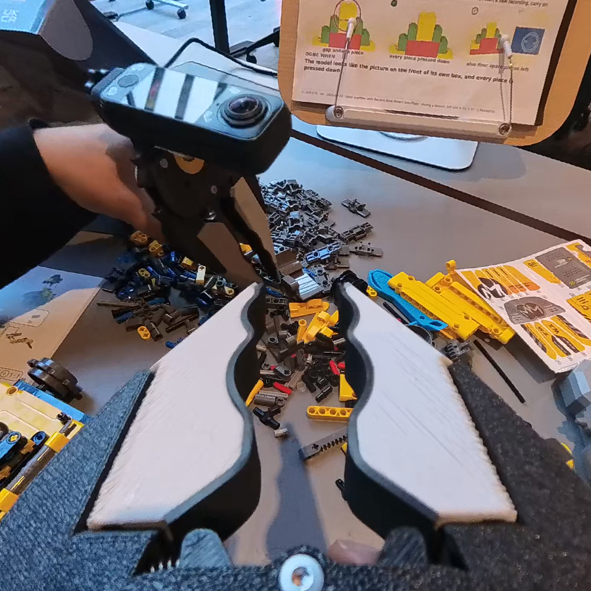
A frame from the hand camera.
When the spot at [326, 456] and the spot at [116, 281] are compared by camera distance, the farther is the spot at [116, 281].
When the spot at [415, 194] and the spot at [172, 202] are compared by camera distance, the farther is the spot at [415, 194].
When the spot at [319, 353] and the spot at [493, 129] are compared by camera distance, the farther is the spot at [493, 129].
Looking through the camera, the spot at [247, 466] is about seven centimetres away.
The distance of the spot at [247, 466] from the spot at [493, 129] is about fifty centimetres.
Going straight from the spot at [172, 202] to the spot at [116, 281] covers sixteen centimetres.
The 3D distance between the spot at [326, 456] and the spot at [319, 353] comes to nine centimetres.
